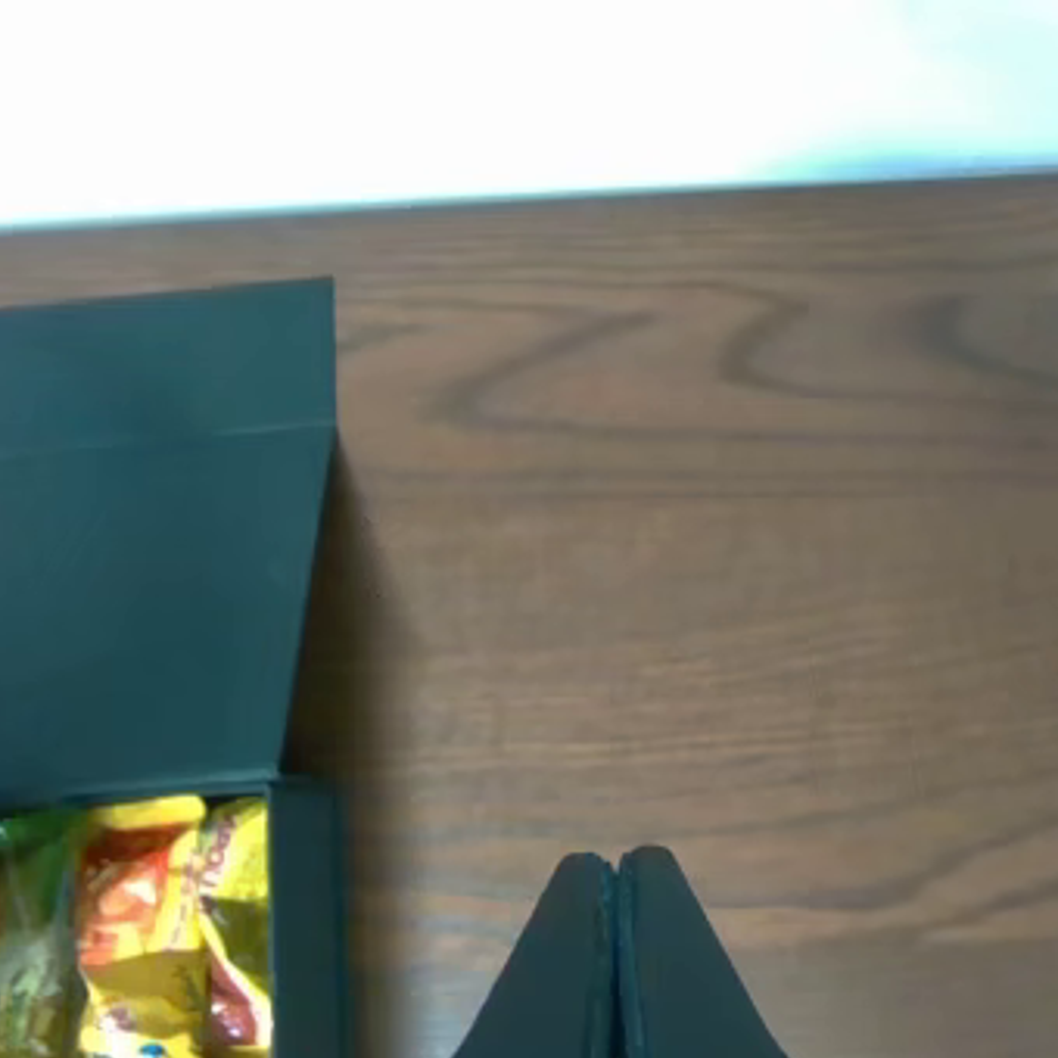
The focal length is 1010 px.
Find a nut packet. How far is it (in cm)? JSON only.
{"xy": [144, 963], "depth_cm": 37.0}
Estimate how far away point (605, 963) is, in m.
0.07
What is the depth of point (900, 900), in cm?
41.2
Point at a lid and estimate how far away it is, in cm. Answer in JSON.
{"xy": [54, 655], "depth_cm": 38.6}
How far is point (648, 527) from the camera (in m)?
0.45
